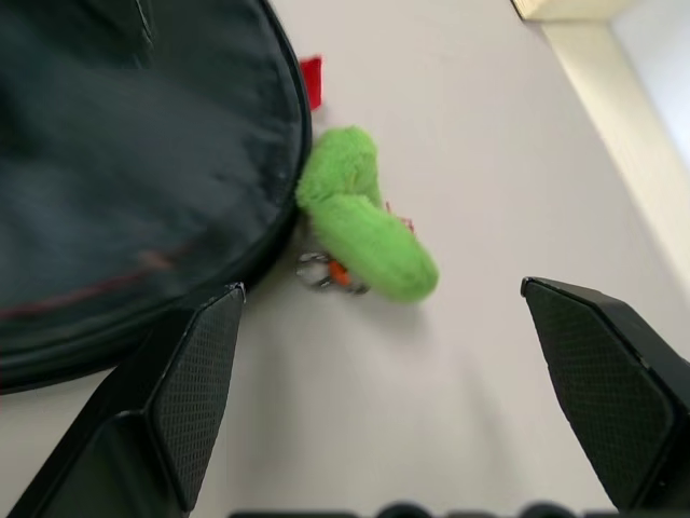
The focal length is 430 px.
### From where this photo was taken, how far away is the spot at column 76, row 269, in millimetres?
111 millimetres.

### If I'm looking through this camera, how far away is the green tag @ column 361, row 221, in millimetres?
149 millimetres.

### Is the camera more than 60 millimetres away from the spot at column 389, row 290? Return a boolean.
True

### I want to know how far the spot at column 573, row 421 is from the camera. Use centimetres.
8.3 centimetres.

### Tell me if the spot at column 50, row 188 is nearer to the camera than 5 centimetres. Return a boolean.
False

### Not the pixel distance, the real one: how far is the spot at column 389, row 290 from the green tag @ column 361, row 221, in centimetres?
2.7 centimetres.

